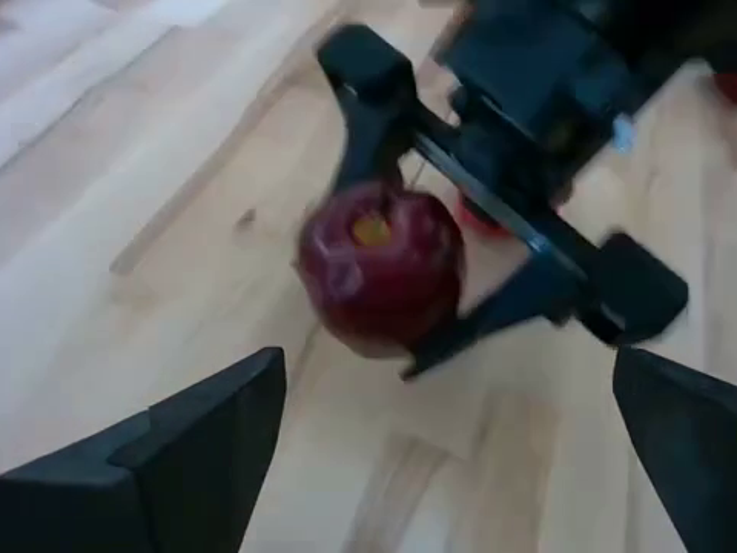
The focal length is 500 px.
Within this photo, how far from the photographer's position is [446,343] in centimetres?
20.1

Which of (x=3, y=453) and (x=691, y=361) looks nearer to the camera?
(x=3, y=453)

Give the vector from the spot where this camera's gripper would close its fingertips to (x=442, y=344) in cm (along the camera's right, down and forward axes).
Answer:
(1.2, 0.8, 9.3)

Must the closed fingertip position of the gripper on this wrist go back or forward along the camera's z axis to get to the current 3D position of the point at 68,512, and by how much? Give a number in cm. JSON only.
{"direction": "back", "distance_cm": 5.8}

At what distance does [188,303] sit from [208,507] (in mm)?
218

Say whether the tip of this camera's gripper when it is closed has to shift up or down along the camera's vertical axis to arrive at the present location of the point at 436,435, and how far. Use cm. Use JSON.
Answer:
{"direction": "down", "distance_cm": 6.3}

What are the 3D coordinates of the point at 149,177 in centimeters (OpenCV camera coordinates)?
(-13.7, -6.2, 32.5)

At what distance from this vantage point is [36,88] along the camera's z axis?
0.35 m

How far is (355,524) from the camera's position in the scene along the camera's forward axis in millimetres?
228

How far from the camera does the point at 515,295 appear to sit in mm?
190

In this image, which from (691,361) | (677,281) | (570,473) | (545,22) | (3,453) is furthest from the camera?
(691,361)

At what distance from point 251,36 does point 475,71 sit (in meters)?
0.32

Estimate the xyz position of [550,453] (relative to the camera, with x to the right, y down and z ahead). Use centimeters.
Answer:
(9.8, 9.5, 25.8)

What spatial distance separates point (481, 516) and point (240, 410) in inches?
7.65

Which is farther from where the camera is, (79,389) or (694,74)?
(694,74)

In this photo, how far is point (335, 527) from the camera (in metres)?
0.23

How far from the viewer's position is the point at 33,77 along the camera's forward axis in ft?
1.18

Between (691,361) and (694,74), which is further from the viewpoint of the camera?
(694,74)

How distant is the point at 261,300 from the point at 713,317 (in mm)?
303

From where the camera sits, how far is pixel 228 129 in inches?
14.11

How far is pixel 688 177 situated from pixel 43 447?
48.6 centimetres

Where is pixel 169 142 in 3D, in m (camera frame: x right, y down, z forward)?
(-0.132, -0.090, 0.344)

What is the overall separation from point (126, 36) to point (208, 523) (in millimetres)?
425

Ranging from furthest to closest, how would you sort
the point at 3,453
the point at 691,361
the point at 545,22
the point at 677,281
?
the point at 691,361 → the point at 3,453 → the point at 677,281 → the point at 545,22

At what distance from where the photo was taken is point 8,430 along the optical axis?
9.18 inches

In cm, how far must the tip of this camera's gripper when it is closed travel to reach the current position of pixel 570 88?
9.9

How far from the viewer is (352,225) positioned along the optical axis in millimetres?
188
